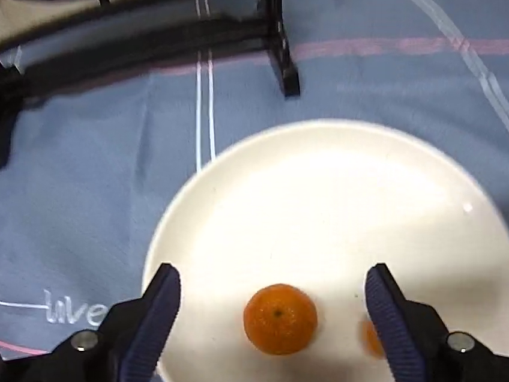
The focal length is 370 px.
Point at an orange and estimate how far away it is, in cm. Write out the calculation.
Pixel: (279, 314)
Opposite edges: (243, 319), (317, 319)
Size in the image = 317 − 243 = 74 px
Physical size ≈ 4.3 cm
Depth = focal length × physical size / size in the image = 370 × 4.3 / 74 = 21.5 cm
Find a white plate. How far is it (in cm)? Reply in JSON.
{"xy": [302, 206], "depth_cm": 27.9}
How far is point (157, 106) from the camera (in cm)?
36.6
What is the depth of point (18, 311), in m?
0.235
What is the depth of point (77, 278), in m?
0.250
